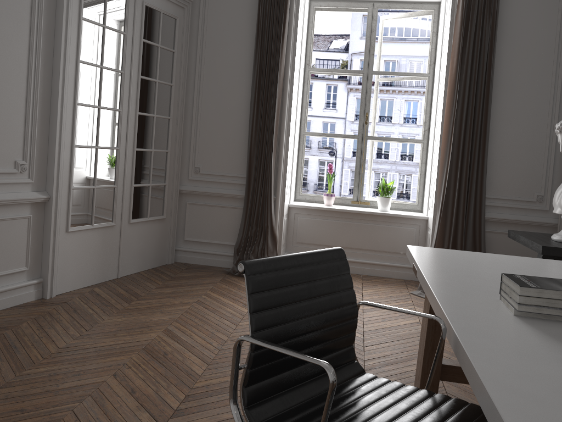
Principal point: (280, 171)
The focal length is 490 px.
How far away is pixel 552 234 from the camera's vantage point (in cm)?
388

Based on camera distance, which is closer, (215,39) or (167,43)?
(167,43)

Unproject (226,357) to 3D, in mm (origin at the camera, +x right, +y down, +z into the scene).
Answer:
(-323, 1109, 2899)

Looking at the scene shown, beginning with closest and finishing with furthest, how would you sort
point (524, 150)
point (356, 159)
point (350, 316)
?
1. point (350, 316)
2. point (524, 150)
3. point (356, 159)

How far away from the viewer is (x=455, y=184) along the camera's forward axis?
4568 millimetres

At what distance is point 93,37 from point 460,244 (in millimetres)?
3704

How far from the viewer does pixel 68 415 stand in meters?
2.17

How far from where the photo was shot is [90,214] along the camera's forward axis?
4.04 m

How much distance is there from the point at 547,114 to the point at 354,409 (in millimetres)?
4120

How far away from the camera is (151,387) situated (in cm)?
248

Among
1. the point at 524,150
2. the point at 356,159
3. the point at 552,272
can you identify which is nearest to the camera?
the point at 552,272

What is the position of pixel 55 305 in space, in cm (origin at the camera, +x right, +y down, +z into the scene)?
(-165, 98, 356)

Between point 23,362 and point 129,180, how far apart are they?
203 cm

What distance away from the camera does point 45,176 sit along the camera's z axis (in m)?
3.67

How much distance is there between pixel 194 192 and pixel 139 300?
4.99 ft

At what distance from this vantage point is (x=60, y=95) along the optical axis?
11.9 ft

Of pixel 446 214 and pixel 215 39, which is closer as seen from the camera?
pixel 446 214

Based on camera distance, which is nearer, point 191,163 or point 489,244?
point 489,244

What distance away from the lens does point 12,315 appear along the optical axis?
10.9 feet

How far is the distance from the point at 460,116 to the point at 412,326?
6.65 feet

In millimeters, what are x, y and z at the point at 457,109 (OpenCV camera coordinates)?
(1679, -587, 4602)

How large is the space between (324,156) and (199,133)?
3678 mm

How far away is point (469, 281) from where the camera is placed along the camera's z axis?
2.09 meters
